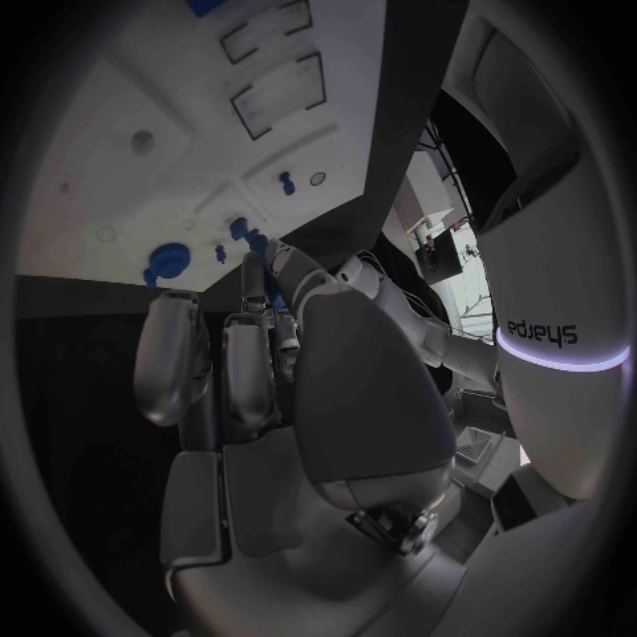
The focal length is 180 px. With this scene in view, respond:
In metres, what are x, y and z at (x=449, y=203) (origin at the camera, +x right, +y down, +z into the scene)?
(1.361, -0.918, 1.349)

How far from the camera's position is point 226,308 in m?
0.613

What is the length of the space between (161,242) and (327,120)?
225 mm

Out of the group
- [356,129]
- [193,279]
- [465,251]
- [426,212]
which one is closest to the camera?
[356,129]

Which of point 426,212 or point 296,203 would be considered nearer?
point 296,203

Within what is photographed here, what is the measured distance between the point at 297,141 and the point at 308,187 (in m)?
0.077

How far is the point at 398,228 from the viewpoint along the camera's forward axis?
160.2 cm

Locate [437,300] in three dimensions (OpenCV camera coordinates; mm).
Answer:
(1150, -131, 1430)

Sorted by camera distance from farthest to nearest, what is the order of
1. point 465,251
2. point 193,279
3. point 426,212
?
point 465,251 → point 426,212 → point 193,279

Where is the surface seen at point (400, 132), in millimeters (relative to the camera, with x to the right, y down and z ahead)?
(117, -201, 175)

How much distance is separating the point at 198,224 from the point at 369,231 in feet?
1.568

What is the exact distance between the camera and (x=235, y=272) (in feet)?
1.245

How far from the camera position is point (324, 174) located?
209mm

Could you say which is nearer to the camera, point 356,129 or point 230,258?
point 356,129

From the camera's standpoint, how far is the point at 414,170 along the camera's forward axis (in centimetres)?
134.9

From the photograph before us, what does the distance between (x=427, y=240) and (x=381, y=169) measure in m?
1.658

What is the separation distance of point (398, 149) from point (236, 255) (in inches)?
12.26

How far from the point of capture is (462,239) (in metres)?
2.613

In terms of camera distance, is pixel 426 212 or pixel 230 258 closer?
pixel 230 258

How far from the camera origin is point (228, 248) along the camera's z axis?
276 mm

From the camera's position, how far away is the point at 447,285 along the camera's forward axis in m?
2.851

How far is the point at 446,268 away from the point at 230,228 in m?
1.877

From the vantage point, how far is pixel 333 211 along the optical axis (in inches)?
12.86
